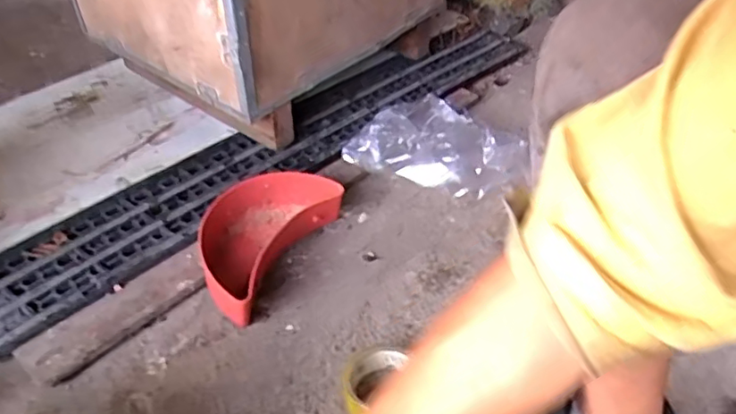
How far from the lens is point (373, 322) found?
81.8 centimetres

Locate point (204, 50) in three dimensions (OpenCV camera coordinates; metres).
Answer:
(-0.265, -0.255, 0.973)

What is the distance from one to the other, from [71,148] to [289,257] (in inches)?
17.71

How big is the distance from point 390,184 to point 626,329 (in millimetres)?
769

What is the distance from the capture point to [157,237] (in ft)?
3.005

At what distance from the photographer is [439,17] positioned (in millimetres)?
1421

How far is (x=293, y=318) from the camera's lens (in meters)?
0.827

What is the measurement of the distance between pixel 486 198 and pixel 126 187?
59.7cm

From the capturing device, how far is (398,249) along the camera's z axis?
934 mm

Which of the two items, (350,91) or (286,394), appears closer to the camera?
(286,394)

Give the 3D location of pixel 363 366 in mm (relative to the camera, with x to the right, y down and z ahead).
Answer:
(-6, 197, 736)

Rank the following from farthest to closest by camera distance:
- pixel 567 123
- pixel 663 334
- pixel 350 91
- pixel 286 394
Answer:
pixel 350 91, pixel 286 394, pixel 567 123, pixel 663 334

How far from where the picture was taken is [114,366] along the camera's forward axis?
2.546 ft

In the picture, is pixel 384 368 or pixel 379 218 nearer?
pixel 384 368

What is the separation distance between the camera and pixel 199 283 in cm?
87.0

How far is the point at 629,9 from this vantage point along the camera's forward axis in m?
0.341

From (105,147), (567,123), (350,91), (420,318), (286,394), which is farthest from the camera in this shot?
(350,91)

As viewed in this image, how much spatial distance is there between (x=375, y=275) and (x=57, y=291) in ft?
1.469

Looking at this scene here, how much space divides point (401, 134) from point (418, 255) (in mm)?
232

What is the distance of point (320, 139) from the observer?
3.633 feet

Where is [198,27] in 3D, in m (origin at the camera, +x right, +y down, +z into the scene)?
(-0.264, -0.280, 0.932)

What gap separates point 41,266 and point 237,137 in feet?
1.268
